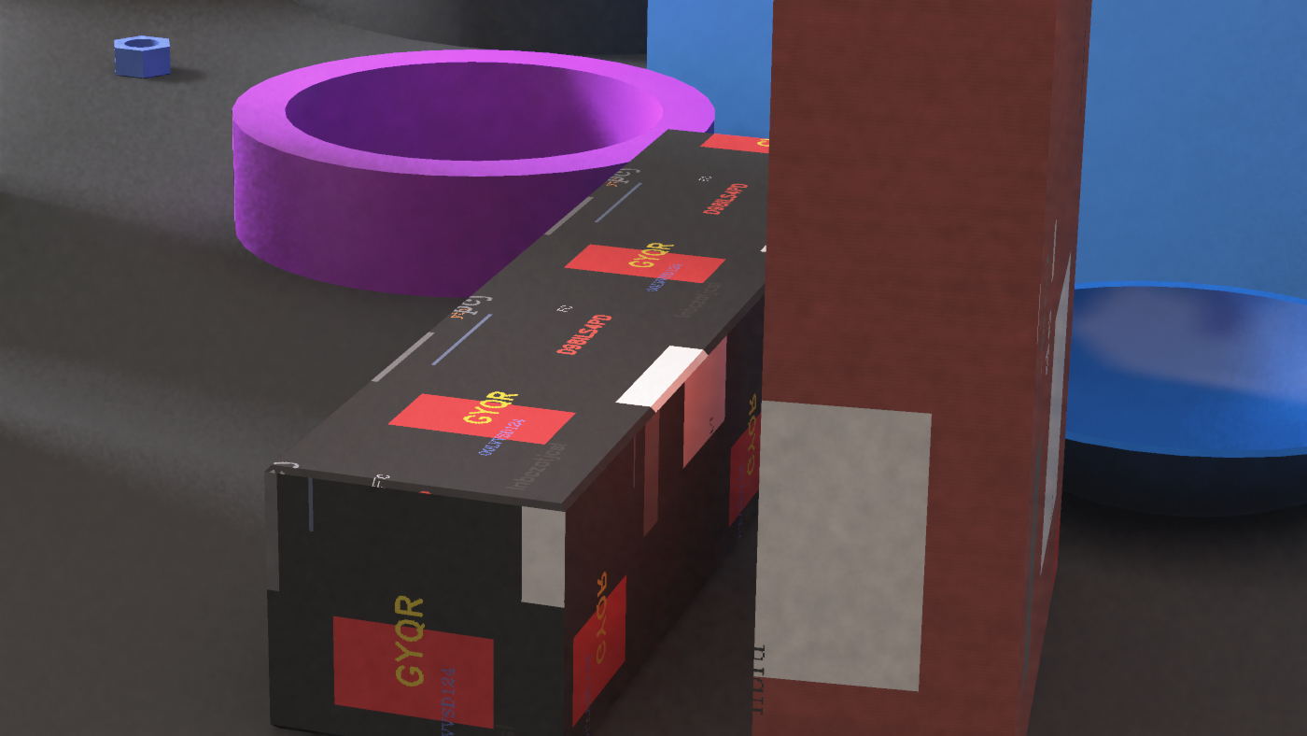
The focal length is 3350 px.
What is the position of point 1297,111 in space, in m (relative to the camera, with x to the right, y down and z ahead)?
(0.116, -0.046, 0.602)

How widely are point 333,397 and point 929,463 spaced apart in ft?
0.620

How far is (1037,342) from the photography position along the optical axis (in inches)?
16.20

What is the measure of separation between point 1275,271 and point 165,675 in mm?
237

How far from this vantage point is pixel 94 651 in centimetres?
48.3

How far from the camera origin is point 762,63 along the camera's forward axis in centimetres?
69.7

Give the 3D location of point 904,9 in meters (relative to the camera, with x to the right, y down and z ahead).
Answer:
(0.030, -0.043, 0.400)

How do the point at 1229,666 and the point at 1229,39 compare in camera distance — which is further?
the point at 1229,39

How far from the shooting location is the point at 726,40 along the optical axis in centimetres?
70.3

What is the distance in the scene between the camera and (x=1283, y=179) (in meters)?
0.608

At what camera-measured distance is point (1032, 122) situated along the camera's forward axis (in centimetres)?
40.2

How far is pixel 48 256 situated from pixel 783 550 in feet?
0.892

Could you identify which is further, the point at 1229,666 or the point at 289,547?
the point at 1229,666

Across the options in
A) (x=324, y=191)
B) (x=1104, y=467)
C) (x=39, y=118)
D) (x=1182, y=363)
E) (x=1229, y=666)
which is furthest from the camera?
(x=39, y=118)

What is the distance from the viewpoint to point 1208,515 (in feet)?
1.738

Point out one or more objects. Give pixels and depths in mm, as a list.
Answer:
- bowl (1187, 398): 578 mm

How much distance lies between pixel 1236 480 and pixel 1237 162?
0.116 meters

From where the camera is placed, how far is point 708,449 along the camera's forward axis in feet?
1.640
